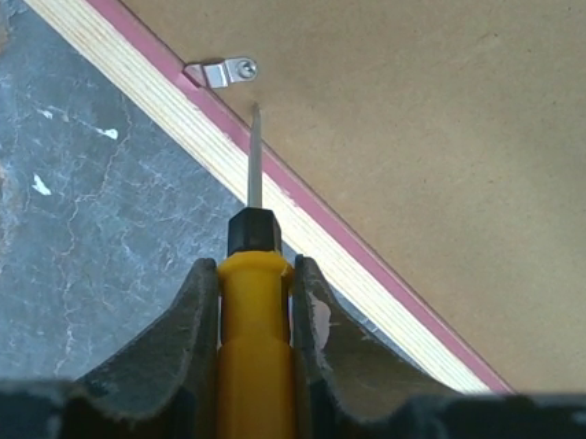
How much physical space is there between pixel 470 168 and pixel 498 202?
0.016 meters

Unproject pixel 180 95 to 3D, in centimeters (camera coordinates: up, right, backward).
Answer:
(4.0, -3.6, -18.7)

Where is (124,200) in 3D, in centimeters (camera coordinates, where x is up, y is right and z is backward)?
(0.8, -6.8, -23.5)

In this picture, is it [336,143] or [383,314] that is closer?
[336,143]

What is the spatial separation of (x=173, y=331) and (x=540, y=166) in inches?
5.19

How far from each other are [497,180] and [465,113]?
0.088 feet

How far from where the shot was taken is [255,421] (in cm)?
9.8

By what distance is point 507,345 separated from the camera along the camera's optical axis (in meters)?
0.239

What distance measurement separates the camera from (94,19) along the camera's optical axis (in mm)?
175

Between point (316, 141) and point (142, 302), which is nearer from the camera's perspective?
point (316, 141)

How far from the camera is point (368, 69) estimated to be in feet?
0.561

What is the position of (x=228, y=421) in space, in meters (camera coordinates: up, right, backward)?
(-0.033, -0.011, -0.099)

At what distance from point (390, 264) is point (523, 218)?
1.96 inches

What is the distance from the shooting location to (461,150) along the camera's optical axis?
0.183m

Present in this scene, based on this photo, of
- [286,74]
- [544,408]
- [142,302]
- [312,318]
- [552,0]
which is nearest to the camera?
[544,408]

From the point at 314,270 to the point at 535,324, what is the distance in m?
0.133

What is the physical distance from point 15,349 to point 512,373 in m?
0.259

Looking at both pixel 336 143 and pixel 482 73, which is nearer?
pixel 482 73

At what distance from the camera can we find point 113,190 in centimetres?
23.2

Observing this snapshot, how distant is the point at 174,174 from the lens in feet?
0.724

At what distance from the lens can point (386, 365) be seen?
8.3cm

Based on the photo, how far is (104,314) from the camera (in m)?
0.290

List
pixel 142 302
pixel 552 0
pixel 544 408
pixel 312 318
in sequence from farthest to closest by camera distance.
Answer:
pixel 142 302 → pixel 552 0 → pixel 312 318 → pixel 544 408
